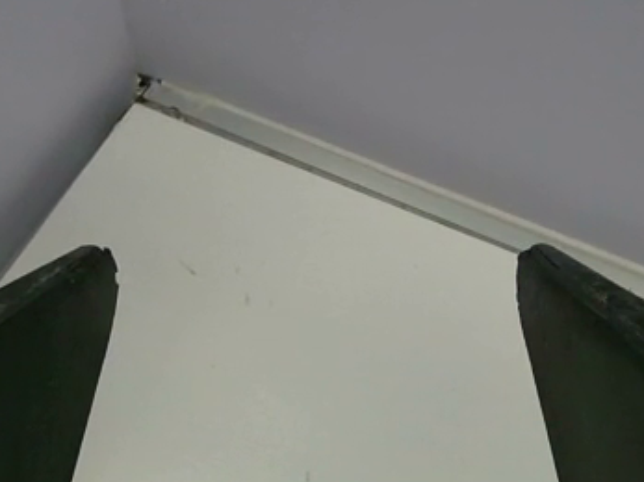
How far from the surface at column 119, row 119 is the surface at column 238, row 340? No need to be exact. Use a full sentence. The distance separating the surface at column 238, row 340 and the surface at column 119, row 119 is roughly 28 centimetres.
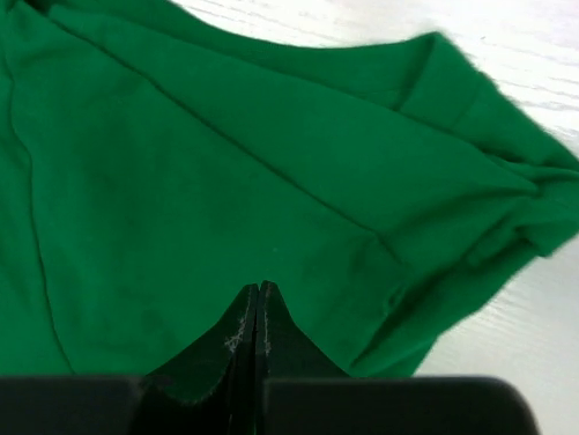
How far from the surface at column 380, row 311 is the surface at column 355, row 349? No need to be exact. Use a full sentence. The distance separating the surface at column 355, row 349 and the surface at column 380, row 311 is roughly 2 centimetres.
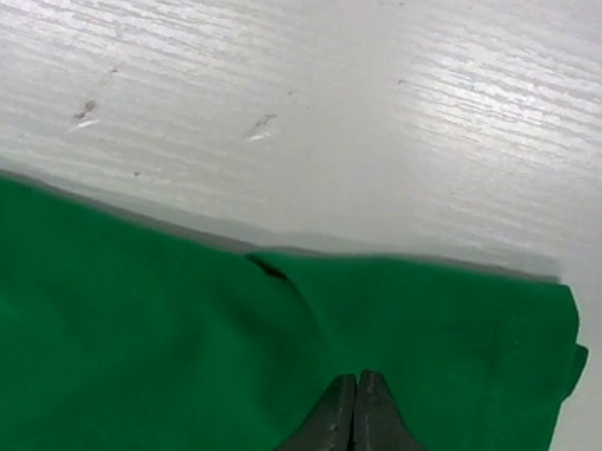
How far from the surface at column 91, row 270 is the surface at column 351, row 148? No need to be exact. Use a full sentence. The distance separating the surface at column 351, row 148 and the surface at column 91, row 270 is roughly 7 centimetres.
